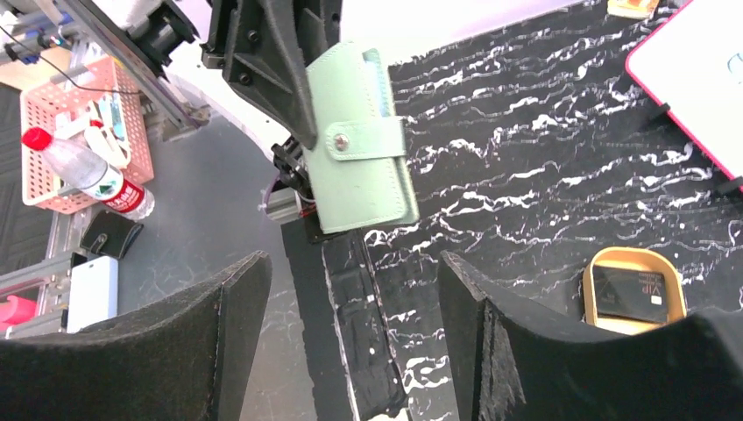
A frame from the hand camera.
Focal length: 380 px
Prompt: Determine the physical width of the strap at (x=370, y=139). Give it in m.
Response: 0.021

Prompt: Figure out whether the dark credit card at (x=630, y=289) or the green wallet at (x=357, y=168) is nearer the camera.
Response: green wallet

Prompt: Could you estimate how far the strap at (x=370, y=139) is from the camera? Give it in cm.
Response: 21.1

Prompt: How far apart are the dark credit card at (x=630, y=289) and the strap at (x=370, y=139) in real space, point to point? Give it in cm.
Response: 45.6

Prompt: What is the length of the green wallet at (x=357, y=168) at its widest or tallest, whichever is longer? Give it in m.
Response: 0.105

